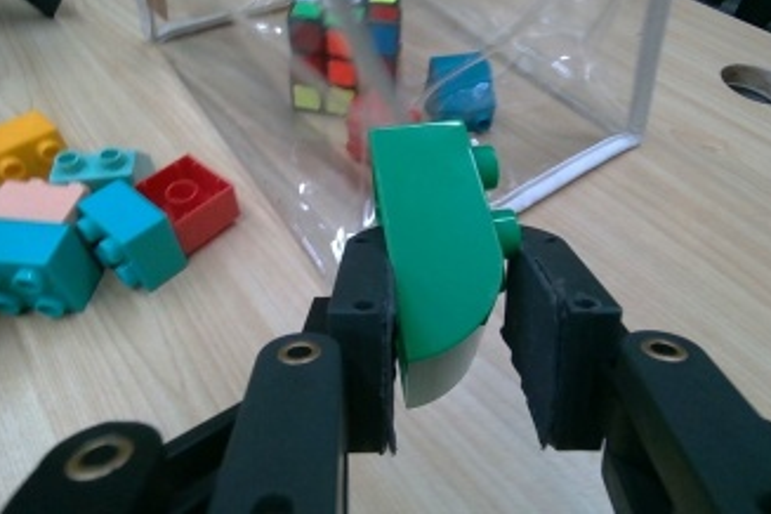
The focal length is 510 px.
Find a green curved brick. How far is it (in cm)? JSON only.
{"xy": [437, 241], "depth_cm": 9.3}
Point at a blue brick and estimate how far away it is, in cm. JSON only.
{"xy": [458, 90], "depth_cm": 29.5}
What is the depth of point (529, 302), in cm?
8.9
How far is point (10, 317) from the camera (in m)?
0.196
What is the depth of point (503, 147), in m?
0.284
